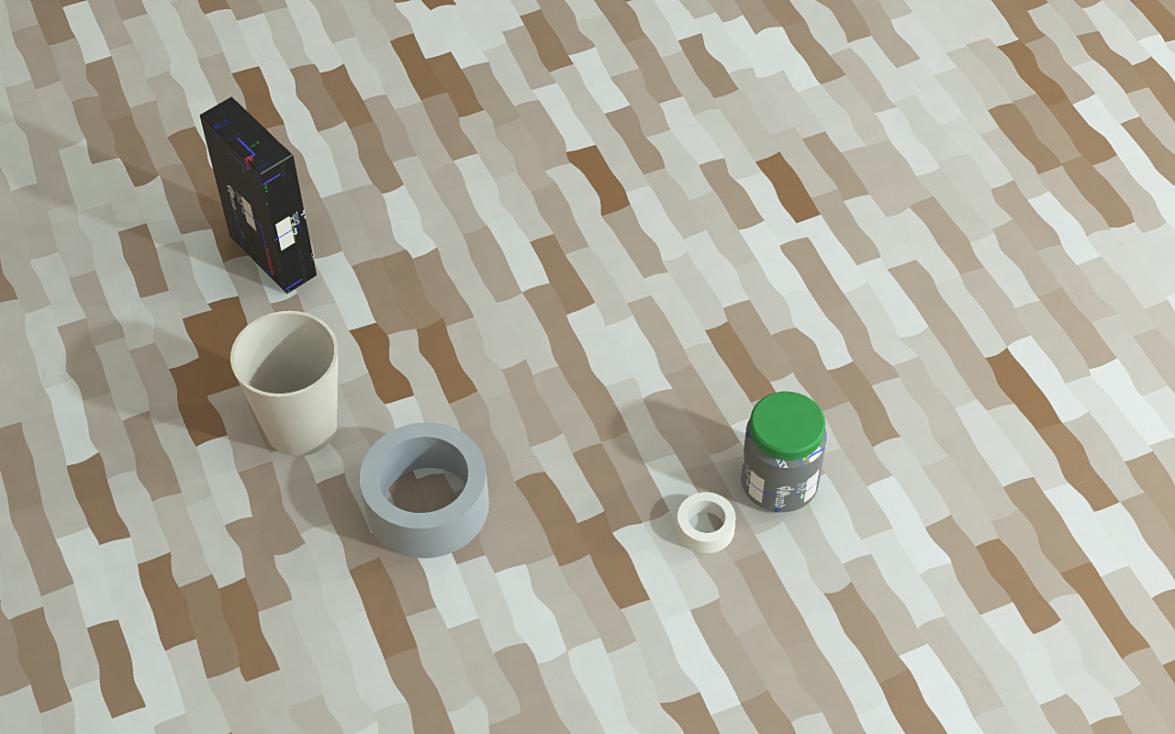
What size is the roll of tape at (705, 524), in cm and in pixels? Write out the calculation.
True size ≈ 5.2 cm
Endpoints: (705, 493), (705, 552)
Size in the image = 552 − 493 = 59 px
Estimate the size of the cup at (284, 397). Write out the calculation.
True size ≈ 12.5 cm
Endpoints: (284, 311), (284, 453)
Size in the image = 453 − 311 = 142 px
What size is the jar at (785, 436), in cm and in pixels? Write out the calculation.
True size ≈ 10.5 cm
Endpoints: (777, 511), (790, 392)
Size in the image = √((790 − 777)² + (511 − 392)²) = 120 px
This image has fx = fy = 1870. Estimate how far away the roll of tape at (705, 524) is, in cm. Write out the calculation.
Depth = focal length × true size ÷ size in the image = 1870 × 5.2 ÷ 59 = 164.8 cm
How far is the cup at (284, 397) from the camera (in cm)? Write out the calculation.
Depth = focal length × true size ÷ size in the image = 1870 × 12.5 ÷ 142 = 164.6 cm
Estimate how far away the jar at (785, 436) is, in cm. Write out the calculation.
Depth = focal length × true size ÷ size in the image = 1870 × 10.5 ÷ 120 = 163.6 cm
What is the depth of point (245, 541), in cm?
158.3
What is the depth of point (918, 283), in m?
1.743
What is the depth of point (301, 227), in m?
1.691
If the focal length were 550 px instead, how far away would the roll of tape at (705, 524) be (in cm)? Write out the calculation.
Depth = focal length × true size ÷ size in the image = 550 × 5.2 ÷ 59 = 48.5 cm
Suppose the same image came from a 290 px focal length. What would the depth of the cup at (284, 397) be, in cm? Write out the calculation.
Depth = focal length × true size ÷ size in the image = 290 × 12.5 ÷ 142 = 25.5 cm
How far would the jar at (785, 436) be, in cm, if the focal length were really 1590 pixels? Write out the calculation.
Depth = focal length × true size ÷ size in the image = 1590 × 10.5 ÷ 120 = 139.1 cm
